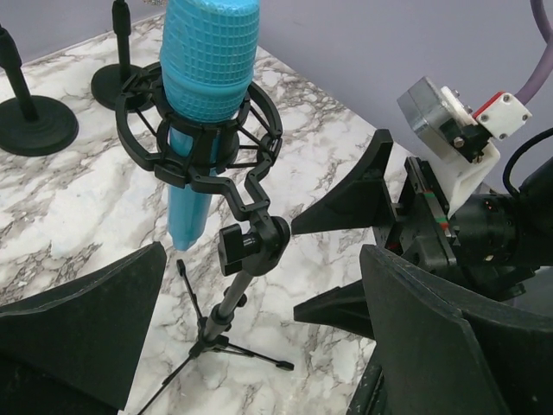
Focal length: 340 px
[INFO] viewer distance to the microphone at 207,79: 15.3 centimetres.
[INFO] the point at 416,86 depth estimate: 20.5 centimetres.
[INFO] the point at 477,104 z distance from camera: 64.3 centimetres.
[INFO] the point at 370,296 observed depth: 13.3 centimetres.
